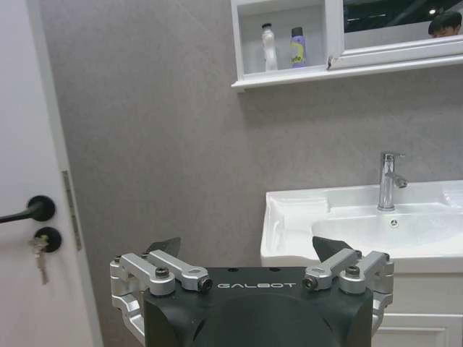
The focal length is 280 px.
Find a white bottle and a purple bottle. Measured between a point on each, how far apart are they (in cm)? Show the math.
White bottle: pixel (269, 48), depth ≈ 83.2 cm
Purple bottle: pixel (297, 48), depth ≈ 81.7 cm
Offset in the image plane ≈ 8.0 cm
Depth offset = 83.2 - 81.7 = 1.5 cm
Total distance = √(offset in the image plane² + depth offset²) = √(8.0² + 1.5²) = 8.1 cm
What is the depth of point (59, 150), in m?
0.510
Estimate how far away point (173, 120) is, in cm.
98.3
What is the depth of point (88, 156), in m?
1.047
